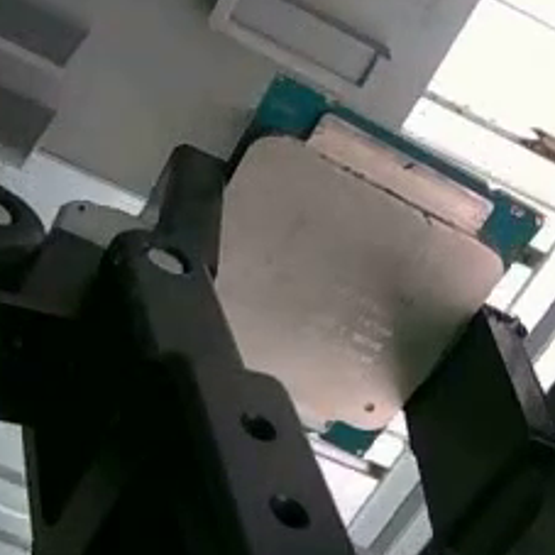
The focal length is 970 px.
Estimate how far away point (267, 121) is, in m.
0.137
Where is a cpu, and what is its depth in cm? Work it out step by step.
Pixel: (372, 279)
Endpoints: (228, 179), (447, 348)
Size in pixels = √((447 - 228)² + (348 - 179)²) = 277 px
Real size ≈ 4.4 cm
Depth = focal length · real size / size in pixels = 970 · 4.4 / 277 = 15.4 cm
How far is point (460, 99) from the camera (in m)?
0.334
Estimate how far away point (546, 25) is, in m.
0.321
